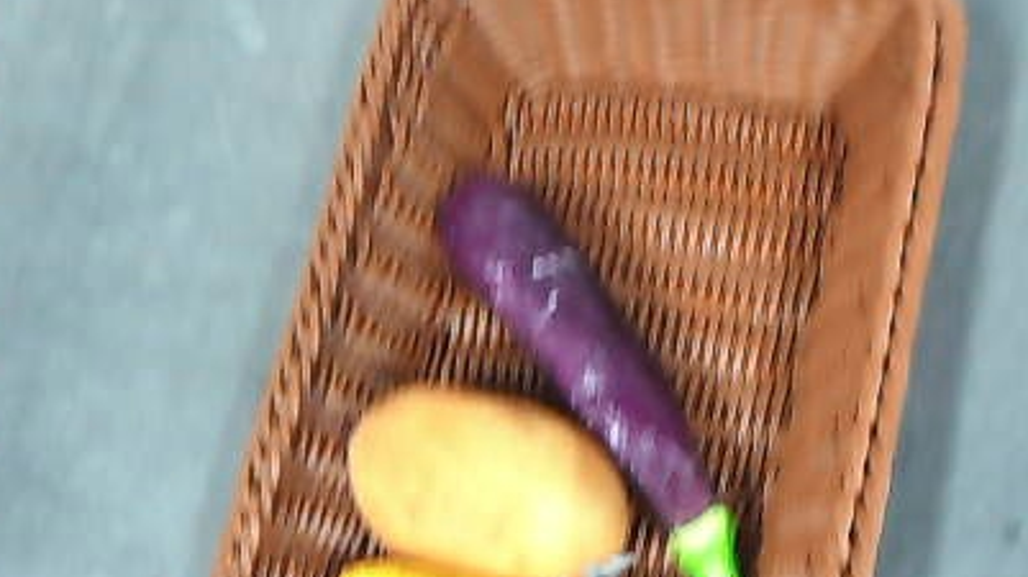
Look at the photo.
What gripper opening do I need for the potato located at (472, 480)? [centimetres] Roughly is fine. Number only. 5
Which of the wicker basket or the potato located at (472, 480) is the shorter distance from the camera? potato
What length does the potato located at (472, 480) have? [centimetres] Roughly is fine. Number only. 9
